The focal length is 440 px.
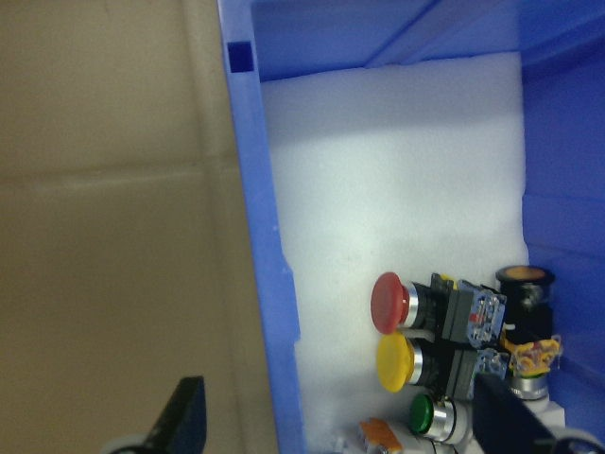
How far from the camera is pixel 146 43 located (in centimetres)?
27.0

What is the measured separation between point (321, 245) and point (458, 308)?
0.310 ft

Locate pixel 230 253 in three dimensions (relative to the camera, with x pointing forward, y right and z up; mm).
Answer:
(297, -52, -19)

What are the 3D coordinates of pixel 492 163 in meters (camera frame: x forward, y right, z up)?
(0.301, 0.128, 0.044)

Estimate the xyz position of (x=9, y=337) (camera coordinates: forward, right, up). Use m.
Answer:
(0.281, -0.191, -0.071)

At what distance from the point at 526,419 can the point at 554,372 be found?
211 millimetres

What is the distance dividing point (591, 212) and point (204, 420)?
0.237 meters

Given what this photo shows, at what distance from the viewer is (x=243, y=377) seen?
12.33 inches

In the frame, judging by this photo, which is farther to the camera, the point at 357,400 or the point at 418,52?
the point at 357,400

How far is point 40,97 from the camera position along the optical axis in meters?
0.266

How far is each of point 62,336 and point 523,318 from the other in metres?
0.300

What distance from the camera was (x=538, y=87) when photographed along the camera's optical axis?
0.282 m

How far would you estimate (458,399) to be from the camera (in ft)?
0.890

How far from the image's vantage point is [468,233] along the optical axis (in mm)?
305

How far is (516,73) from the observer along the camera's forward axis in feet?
0.961

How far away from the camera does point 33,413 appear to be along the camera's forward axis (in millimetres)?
289

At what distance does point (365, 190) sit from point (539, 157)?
0.381 feet

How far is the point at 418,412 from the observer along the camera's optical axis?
0.913ft

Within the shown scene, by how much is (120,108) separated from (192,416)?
0.688 ft
